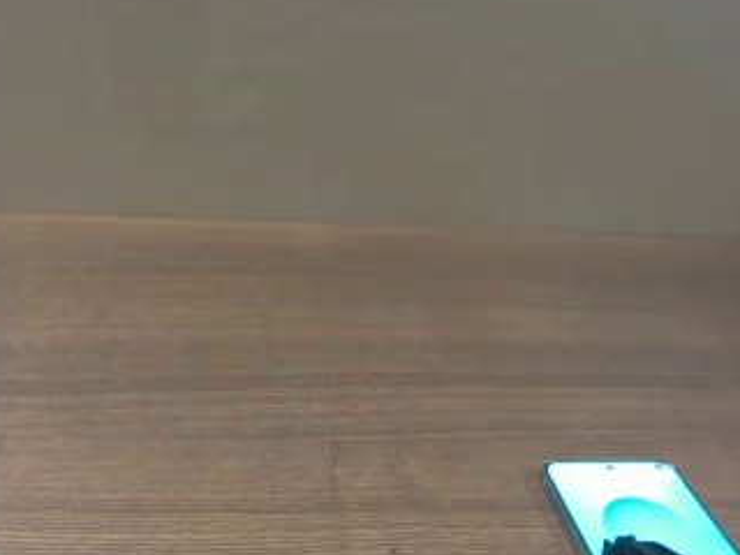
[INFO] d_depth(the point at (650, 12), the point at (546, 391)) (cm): 15.9
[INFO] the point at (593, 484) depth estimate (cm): 37.7
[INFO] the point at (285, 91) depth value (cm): 58.8
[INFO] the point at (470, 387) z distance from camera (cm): 45.4
